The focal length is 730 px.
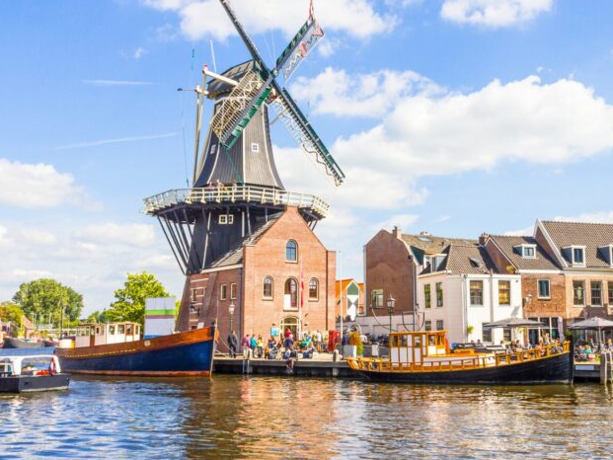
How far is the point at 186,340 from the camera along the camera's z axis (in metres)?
43.1

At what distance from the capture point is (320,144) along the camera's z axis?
196 ft

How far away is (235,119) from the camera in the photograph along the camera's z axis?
2242 inches

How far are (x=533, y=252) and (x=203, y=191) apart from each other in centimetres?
2595

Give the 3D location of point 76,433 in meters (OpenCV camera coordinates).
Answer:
(-6.74, 6.00, 22.44)

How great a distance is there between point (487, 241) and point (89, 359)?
31.0 metres

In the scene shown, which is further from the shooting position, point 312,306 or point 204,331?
point 312,306

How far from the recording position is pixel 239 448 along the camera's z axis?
62.0 ft

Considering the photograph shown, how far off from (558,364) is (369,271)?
103 feet

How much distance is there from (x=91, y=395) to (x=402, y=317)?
31.6 m

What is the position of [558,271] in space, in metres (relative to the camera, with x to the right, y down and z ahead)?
(19.56, 3.29, 55.51)

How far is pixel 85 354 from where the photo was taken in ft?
164

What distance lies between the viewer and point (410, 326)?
5942cm

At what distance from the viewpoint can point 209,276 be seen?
5522cm

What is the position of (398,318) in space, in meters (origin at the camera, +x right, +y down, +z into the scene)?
(7.64, 7.35, 60.55)

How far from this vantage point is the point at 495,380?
113 ft

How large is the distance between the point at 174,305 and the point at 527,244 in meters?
27.7

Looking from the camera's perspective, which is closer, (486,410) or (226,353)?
(486,410)

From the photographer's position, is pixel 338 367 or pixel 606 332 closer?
pixel 338 367

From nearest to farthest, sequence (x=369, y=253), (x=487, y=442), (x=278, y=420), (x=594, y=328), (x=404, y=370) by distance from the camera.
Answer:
(x=487, y=442), (x=278, y=420), (x=404, y=370), (x=594, y=328), (x=369, y=253)

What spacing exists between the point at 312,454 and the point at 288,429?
3965 millimetres

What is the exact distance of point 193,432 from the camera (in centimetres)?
2176

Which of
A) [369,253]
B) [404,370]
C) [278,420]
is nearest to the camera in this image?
[278,420]
